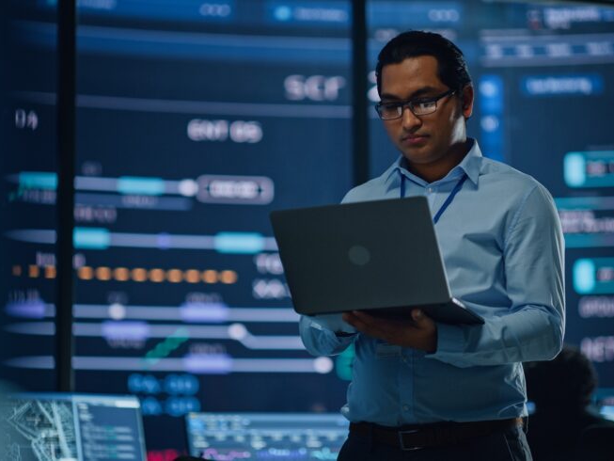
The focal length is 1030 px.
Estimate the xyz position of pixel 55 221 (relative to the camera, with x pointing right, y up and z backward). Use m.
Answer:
(-1.02, 0.04, -4.15)

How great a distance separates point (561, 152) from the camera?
4989 millimetres

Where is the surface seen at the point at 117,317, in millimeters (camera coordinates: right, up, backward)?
(-841, -385, -4554)

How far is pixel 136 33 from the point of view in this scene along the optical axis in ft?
15.3

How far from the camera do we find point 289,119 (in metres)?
4.86

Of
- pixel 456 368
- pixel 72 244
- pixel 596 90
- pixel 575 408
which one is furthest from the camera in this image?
pixel 596 90

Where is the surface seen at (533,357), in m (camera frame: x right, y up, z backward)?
(0.40, -0.22, -1.82)

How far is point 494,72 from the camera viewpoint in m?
5.01

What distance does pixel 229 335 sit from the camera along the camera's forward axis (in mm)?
4673

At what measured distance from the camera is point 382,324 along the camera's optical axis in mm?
1771

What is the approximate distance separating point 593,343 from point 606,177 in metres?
0.80

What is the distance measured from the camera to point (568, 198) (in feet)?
16.2

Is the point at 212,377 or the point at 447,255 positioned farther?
the point at 212,377

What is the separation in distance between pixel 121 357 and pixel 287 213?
292 cm

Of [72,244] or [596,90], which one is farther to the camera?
[596,90]

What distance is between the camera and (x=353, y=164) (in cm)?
468

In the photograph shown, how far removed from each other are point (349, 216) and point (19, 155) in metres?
2.41

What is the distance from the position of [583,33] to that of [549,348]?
3.55 meters

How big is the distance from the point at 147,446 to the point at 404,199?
3.13 m

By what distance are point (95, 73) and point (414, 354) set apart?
308 centimetres

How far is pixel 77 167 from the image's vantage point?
4.53m

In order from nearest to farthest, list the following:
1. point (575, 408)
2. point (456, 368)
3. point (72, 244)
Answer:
point (456, 368), point (575, 408), point (72, 244)

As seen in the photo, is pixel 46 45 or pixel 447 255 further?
pixel 46 45
